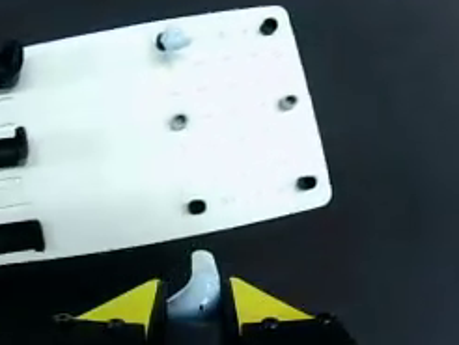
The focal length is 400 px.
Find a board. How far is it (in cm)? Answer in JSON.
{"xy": [230, 157], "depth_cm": 27.6}
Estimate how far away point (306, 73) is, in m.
0.293
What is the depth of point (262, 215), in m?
0.274
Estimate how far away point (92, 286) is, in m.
0.258
